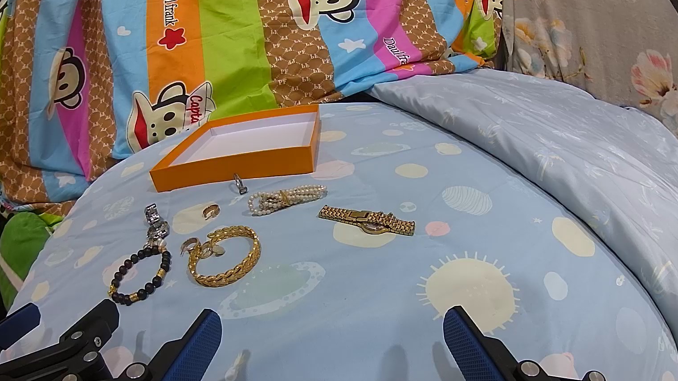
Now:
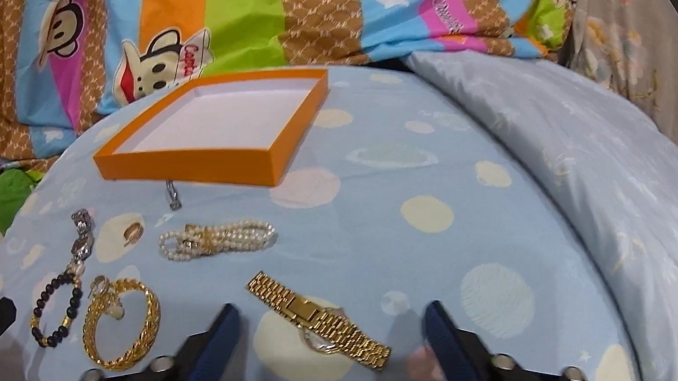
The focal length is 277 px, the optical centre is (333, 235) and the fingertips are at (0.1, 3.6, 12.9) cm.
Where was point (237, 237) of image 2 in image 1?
[304, 192]
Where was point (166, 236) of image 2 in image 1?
[252, 197]
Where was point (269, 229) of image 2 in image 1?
[321, 187]
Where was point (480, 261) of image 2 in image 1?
[450, 185]
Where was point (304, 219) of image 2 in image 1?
[339, 182]
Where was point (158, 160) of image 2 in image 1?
[215, 165]
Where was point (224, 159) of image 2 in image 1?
[277, 156]
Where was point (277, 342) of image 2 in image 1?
[347, 234]
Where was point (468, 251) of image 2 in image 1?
[442, 182]
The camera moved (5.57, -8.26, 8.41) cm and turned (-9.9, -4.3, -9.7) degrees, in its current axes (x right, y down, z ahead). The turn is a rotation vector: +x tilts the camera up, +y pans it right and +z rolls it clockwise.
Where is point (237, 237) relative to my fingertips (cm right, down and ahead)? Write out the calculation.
In image 1: (304, 192)
Lens distortion: small
With the camera's turn undone = (304, 192) rotated by (9.9, 4.3, 9.7) degrees = (336, 139)
Disparity in x = 336 - 237 = 99 px
Pixels from centre = 336 - 333 = 3 px
Depth = (focal length · move right - pixels from centre · move ahead) / disparity = (277 · 5.57 - 3 · 8.41) / 99 = (1542.89 - 25.23) / 99 = 1517.66 / 99 = 15.3 cm
Right of the camera ≈ -5.5 cm
Down from the camera ≈ 0.1 cm
From the fingertips = (right, down, depth) - fingertips = (-5.5, 0.1, 15.3) - (0.1, 3.6, 12.9) = (-5.6, -3.5, 2.4) cm
Would closing now pinch that exact spot? no
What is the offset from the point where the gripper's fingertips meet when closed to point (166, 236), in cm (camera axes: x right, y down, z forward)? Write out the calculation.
In image 1: (252, 197)
Lens distortion: too large to triangulate
Depth by eye ≈ 14.2 cm
Right of the camera ≈ -9.9 cm
Down from the camera ≈ 0.0 cm
From the fingertips = (right, down, depth) - fingertips = (-9.9, 0.0, 14.2) - (0.1, 3.6, 12.9) = (-10.0, -3.6, 1.3) cm
Would closing now pinch that exact spot? no
